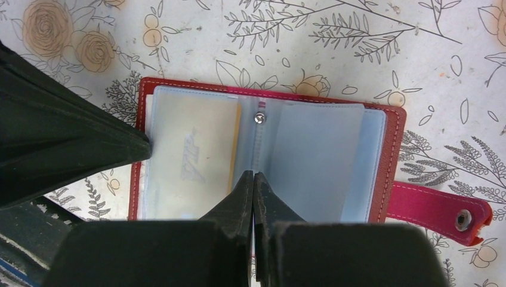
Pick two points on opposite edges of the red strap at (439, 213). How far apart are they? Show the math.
Physical span: about 2.1 cm
Edges: (435, 231), (444, 193)
Span in the image = sqrt((444 - 435)^2 + (231 - 193)^2) = 39 px
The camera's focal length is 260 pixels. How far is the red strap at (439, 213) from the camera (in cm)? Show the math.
Depth = focal length * physical span / span in the image = 260 * 2.1 / 39 = 14.0 cm
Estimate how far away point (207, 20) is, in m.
0.156
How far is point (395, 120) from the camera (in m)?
0.142
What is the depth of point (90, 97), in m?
0.176
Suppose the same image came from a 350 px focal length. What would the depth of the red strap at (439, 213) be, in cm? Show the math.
Depth = focal length * physical span / span in the image = 350 * 2.1 / 39 = 18.8 cm
